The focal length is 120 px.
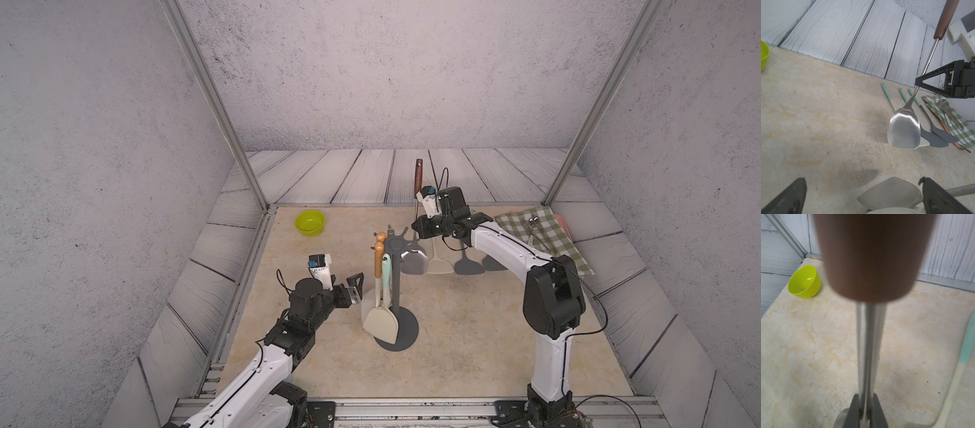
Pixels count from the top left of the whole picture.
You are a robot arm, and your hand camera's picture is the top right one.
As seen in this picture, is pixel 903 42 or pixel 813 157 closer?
pixel 813 157

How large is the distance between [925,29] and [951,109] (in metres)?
0.450

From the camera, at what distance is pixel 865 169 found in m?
0.276

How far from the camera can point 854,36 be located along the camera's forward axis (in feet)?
1.484

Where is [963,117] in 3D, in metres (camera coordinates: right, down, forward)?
(0.545, 0.060, 0.726)

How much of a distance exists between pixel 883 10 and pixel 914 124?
39.1cm

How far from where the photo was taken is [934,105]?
0.643 metres

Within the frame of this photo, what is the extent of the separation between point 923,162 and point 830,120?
0.315m

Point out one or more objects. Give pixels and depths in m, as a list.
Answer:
- steel spatula (903,129): 0.282 m

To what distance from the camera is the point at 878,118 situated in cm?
40.9

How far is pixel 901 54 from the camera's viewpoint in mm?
567

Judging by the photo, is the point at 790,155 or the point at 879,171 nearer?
the point at 790,155

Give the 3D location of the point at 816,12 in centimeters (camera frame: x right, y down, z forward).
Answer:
(-15.8, -26.9, 36.8)

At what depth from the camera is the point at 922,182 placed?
314mm

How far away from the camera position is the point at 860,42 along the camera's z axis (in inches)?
18.59

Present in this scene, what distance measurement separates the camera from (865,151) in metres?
0.307

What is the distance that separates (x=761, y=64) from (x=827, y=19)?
0.787 feet
